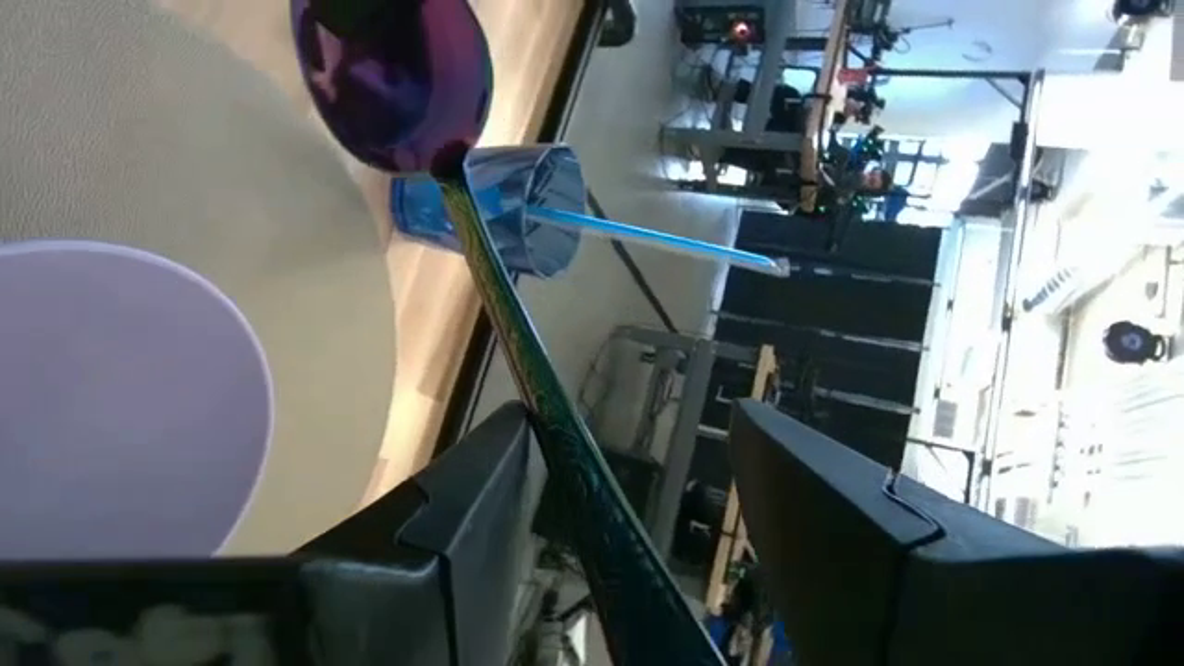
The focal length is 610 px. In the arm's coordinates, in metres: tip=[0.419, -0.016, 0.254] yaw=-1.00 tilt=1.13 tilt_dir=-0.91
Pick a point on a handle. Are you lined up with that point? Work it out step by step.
Handle: at (557, 444)
Spot straight below the gripper: (28, 302)
Error right in the image ≈ -0.017 m (measured parallel to the ground, though from here the point appears right of the landing spot)
Error up in the image ≈ 0.004 m
Image right, in the arm's axes = (cos(yaw), sin(yaw)) = (cos(-1.00), sin(-1.00)) = (0.540, -0.841)
Image up, in the arm's axes = (-sin(yaw), cos(yaw)) = (0.841, 0.540)
Move = error right × image right + error up × image up = -0.017 × (0.540, -0.841) + 0.004 × (0.841, 0.540) = (-0.006, 0.016) m
Goal = tip + move = (0.419, -0.016) + (-0.006, 0.016) = (0.413, 0.000) m
Length of the move = √((-0.006)² + 0.016²) = 0.017 m
Lined up (within 0.02 m)? 0.017 < 0.02, so yes
